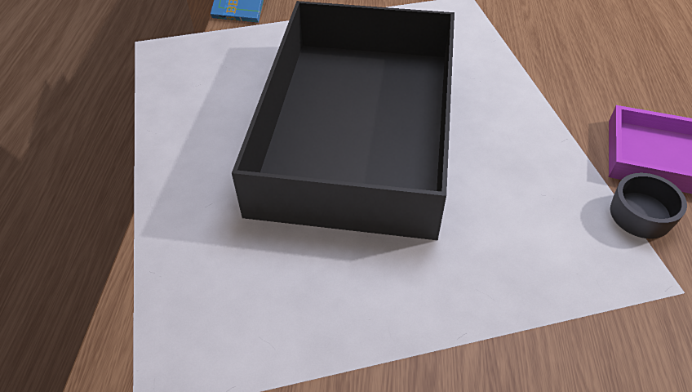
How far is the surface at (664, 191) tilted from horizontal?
87°
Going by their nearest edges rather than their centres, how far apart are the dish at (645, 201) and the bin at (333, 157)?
5.8 in
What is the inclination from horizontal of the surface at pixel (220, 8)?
24°
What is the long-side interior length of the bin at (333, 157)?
9.8 in
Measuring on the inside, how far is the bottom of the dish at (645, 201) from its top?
0.8 in
